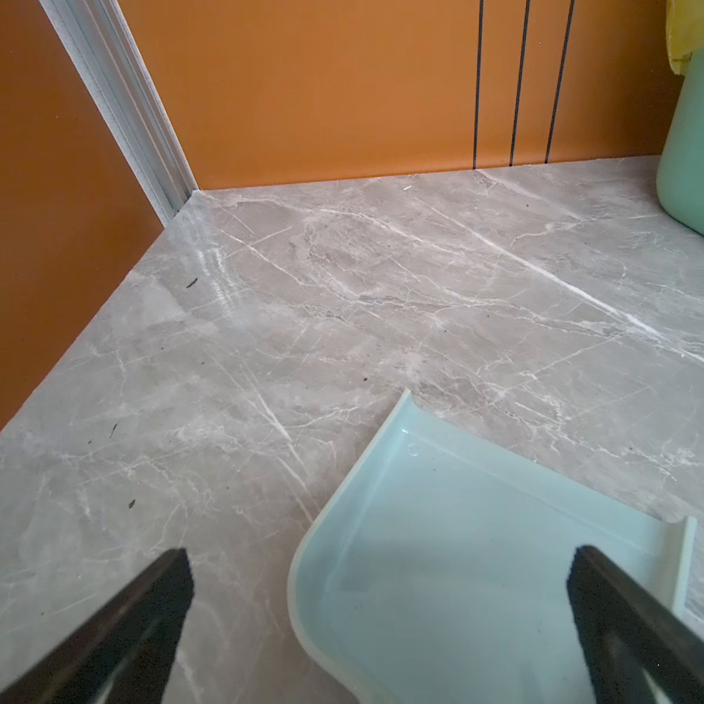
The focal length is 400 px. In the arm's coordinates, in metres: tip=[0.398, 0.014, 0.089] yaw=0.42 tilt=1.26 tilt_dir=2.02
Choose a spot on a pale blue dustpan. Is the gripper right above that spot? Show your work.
Pale blue dustpan: at (432, 609)
Spot straight below the gripper: (400, 648)
Offset right in the image ≈ 0.013 m
Offset up in the image ≈ 0.010 m
Image right, in the arm's axes = (cos(yaw), sin(yaw)) = (cos(0.42), sin(0.42)) = (0.913, 0.408)
Image up, in the arm's axes = (-sin(yaw), cos(yaw)) = (-0.408, 0.913)
Move = offset right × image right + offset up × image up = 0.013 × (0.913, 0.408) + 0.010 × (-0.408, 0.913) = (0.008, 0.014) m
Goal = tip + move = (0.398, 0.014) + (0.008, 0.014) = (0.406, 0.028) m
Length of the move = √(0.008² + 0.014²) = 0.016 m
Lined up (within 0.02 m)? 0.016 < 0.02, so yes
